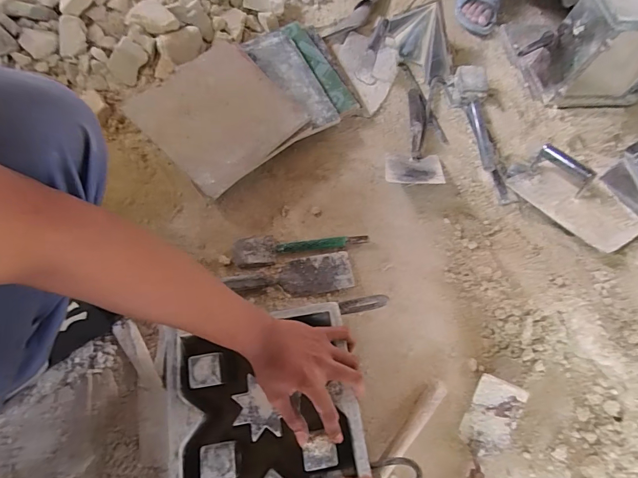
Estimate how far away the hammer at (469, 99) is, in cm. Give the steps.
Opposite edges: (471, 65), (502, 204)
True span across the line of sight: about 29.3 cm
Span in the image = sqrt((502 - 471)^2 + (204 - 65)^2) = 142 px
Focal length: about 370 px
Distance from the camera = focal length * true span / span in the image = 370 * 29.3 / 142 = 76.3 cm
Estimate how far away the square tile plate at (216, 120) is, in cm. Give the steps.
Opposite edges: (175, 70), (265, 160)
True span across the line of sight: about 23.9 cm
Span in the image = sqrt((265 - 175)^2 + (160 - 70)^2) = 127 px
Distance from the camera = focal length * true span / span in the image = 370 * 23.9 / 127 = 69.6 cm
